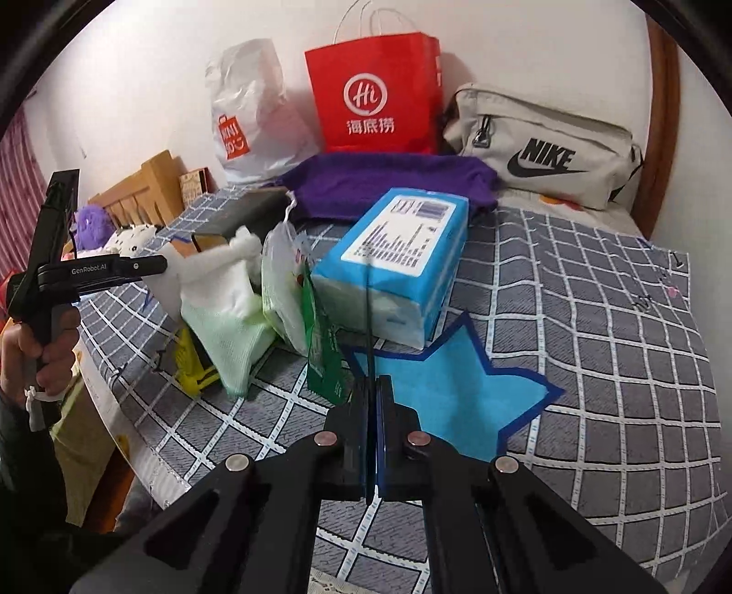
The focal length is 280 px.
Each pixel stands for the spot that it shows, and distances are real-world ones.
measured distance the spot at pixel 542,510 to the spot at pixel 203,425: 9.0 inches
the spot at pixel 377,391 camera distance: 4.2 inches
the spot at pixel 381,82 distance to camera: 14.5 inches
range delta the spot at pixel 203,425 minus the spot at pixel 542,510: 5.4 inches
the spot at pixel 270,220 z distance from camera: 12.6 inches
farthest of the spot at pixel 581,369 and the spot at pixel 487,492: The spot at pixel 581,369
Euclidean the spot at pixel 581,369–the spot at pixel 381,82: 19.9 inches
